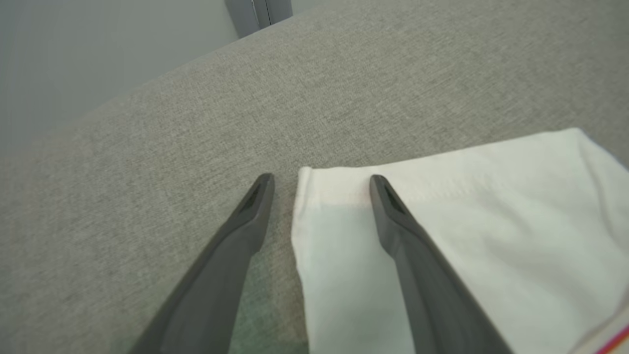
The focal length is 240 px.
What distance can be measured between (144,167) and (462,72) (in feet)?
0.549

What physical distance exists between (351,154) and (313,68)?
2.33 inches

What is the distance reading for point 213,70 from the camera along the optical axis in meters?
0.144

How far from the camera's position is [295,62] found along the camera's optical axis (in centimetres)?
13.8

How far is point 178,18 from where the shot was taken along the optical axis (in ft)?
1.172

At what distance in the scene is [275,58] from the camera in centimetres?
14.2

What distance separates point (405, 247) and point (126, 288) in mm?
111

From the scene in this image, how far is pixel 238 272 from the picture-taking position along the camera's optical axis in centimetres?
7.1

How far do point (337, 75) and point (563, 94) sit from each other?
0.386 feet

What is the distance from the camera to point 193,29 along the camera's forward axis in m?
0.380

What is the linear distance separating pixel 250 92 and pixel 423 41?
103 mm

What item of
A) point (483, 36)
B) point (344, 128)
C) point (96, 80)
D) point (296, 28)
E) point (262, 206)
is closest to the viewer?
point (262, 206)

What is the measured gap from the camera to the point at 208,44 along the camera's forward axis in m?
0.408

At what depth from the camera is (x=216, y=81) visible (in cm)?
13.8

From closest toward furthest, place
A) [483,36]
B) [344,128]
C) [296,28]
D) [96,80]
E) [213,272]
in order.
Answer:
1. [213,272]
2. [344,128]
3. [483,36]
4. [296,28]
5. [96,80]

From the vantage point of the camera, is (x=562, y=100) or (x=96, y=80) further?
(x=96, y=80)

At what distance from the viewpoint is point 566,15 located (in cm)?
14.5

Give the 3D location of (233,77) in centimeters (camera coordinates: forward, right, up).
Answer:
(13.8, -4.8, 5.2)

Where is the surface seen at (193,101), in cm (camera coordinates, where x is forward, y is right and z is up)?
(13.2, -6.8, 3.7)

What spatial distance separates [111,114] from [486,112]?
20.4 centimetres

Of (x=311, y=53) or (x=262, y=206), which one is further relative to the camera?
(x=311, y=53)

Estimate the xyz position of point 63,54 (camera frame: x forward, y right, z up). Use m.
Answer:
(0.316, -0.361, 0.160)

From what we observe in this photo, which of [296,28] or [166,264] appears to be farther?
[296,28]
